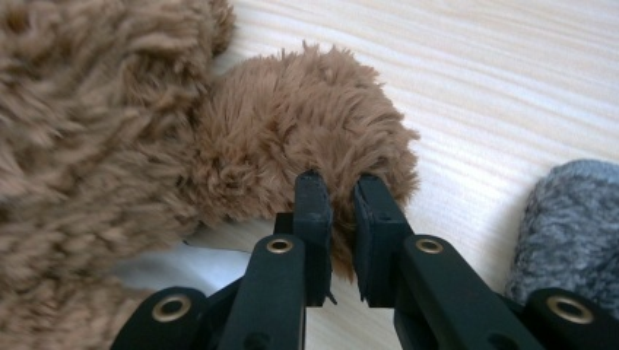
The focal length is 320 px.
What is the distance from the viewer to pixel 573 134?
0.166m

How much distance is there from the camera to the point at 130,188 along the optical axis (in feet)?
0.345

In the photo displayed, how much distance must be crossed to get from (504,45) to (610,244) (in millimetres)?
131

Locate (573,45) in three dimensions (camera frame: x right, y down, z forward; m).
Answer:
(0.162, -0.079, 0.193)

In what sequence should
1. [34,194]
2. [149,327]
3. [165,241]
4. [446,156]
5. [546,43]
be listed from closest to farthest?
[149,327] < [34,194] < [165,241] < [446,156] < [546,43]

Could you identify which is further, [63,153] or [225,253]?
[225,253]

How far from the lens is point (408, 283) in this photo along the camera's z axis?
0.223ft

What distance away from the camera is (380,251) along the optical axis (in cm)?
7.7

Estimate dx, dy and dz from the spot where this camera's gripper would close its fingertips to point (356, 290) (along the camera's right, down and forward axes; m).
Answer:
(0.012, 0.045, 0.027)

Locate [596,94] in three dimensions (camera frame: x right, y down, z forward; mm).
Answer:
(161, -45, 176)

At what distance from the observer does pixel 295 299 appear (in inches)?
2.21

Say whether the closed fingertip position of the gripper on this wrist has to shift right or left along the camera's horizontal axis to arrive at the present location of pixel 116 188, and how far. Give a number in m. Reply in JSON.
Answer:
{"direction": "left", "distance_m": 0.071}

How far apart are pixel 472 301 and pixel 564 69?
7.78 inches

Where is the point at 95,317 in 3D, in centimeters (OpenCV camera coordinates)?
(-6.5, 4.4, 9.6)

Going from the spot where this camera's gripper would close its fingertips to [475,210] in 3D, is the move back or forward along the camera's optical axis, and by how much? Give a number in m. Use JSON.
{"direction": "forward", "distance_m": 0.039}

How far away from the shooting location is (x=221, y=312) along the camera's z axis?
0.062 metres

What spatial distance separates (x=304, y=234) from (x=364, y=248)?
1.7 cm

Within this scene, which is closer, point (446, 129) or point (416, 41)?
point (446, 129)

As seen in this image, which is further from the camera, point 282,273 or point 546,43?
point 546,43

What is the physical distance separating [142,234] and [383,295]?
0.284 feet

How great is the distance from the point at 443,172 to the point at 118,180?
14.2 cm

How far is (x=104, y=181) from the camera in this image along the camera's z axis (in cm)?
9.8

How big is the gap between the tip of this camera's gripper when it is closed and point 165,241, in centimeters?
6.9

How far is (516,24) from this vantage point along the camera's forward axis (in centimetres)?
20.4

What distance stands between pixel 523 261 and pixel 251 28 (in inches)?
8.05

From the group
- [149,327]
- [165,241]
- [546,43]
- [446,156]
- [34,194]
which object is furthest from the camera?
[546,43]

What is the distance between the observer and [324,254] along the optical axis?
7.8 centimetres
